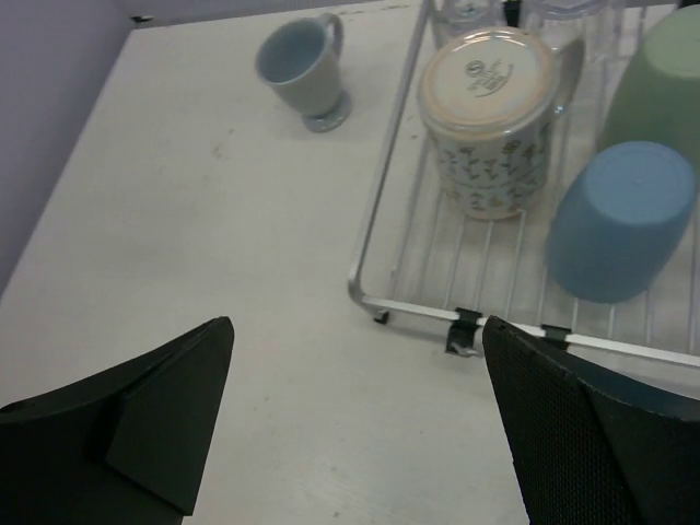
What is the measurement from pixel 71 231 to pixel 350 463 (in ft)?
1.715

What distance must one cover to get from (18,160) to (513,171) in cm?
72.6

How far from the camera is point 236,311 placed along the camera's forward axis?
0.470 m

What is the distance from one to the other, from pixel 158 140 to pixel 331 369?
1.438 ft

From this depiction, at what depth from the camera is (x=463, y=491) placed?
1.112 ft

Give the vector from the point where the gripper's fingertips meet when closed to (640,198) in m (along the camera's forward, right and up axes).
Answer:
(0.073, 0.148, 0.055)

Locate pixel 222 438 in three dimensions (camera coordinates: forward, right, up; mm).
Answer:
(425, -135, -168)

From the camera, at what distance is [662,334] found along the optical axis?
1.068 feet

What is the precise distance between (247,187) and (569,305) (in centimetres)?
37.7

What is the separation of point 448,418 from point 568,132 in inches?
11.27

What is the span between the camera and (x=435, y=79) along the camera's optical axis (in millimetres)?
279

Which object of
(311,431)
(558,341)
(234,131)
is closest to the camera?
(558,341)

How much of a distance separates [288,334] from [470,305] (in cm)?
18.3

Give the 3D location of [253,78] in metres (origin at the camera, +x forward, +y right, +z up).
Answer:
(0.591, -0.146, 0.264)

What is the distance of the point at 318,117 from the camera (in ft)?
1.641

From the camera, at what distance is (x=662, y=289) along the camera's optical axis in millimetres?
335

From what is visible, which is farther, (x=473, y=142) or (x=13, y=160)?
(x=13, y=160)

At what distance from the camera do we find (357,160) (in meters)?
0.483

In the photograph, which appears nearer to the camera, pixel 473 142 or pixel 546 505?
pixel 546 505

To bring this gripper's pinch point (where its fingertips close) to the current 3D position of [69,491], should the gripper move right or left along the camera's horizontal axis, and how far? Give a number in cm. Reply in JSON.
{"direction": "left", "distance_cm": 4.5}

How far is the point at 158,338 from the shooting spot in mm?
494

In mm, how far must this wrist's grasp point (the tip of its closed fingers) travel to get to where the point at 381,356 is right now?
258

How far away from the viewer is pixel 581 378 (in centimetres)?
8.8

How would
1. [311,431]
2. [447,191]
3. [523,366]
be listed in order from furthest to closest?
[311,431] → [447,191] → [523,366]

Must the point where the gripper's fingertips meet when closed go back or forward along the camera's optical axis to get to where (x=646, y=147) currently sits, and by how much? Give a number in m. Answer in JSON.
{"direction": "forward", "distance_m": 0.081}

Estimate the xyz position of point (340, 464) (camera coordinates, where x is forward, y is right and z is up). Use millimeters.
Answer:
(378, -16, -172)

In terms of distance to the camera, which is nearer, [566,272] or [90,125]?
[566,272]
